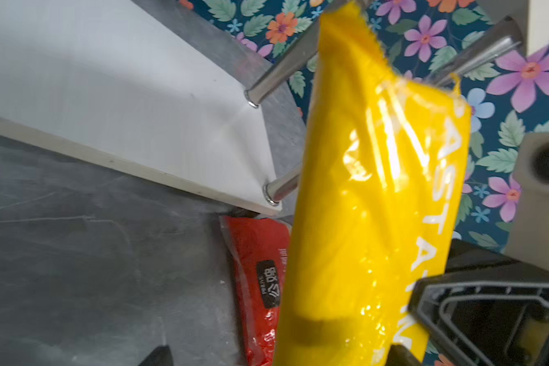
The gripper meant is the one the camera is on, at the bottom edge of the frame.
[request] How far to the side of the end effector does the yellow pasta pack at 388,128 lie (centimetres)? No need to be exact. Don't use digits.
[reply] four centimetres right
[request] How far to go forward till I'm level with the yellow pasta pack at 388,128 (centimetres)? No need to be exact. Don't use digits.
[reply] three centimetres
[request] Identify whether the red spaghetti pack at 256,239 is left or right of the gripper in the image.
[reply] left
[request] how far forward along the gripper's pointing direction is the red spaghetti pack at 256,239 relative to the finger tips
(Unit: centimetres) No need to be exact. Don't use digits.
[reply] twenty-two centimetres
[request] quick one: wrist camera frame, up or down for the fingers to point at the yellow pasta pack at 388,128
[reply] up
